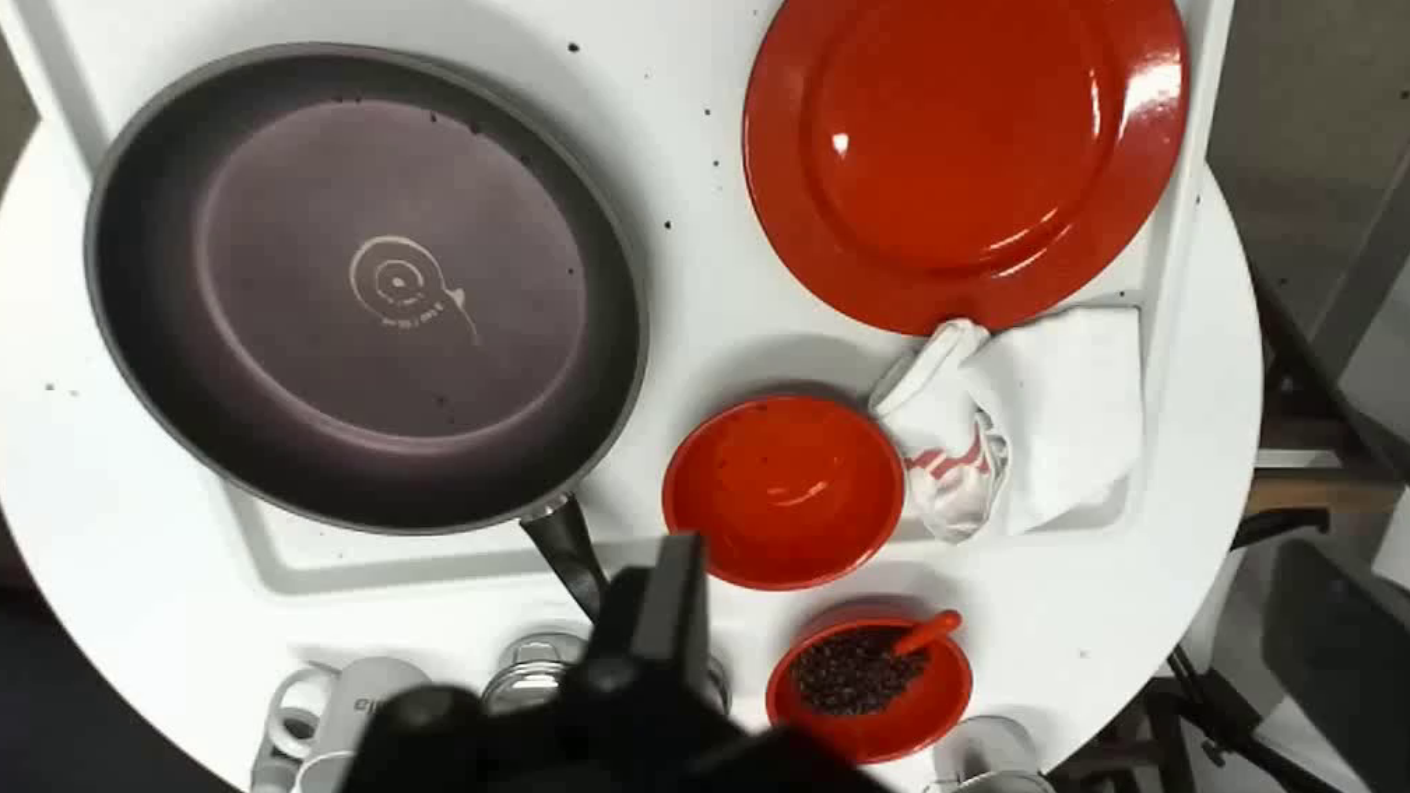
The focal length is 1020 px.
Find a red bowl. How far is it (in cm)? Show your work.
Position in the image: (786, 469)
Edge pixels: (663, 492), (903, 492)
Size in pixels = 903 - 663 = 240 px
Actual size ≈ 16.2 cm
Depth = focal length * actual size / size in pixels = 1020 * 16.2 / 240 = 68.8 cm
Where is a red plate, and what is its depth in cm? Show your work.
Position in the image: (966, 95)
Edge pixels: (745, 144), (1180, 144)
Size in pixels = 1180 - 745 = 435 px
Actual size ≈ 25.6 cm
Depth = focal length * actual size / size in pixels = 1020 * 25.6 / 435 = 60.0 cm
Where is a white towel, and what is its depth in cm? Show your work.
Position in the image: (1009, 410)
Edge pixels: (890, 437), (1142, 412)
Size in pixels = sqrt((1142 - 890)^2 + (437 - 412)^2) = 253 px
Actual size ≈ 18.3 cm
Depth = focal length * actual size / size in pixels = 1020 * 18.3 / 253 = 73.8 cm
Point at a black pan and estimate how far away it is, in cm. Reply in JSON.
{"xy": [371, 312], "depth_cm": 65.0}
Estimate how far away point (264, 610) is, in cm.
79.2
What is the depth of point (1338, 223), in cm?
146.2
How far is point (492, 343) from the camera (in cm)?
66.7
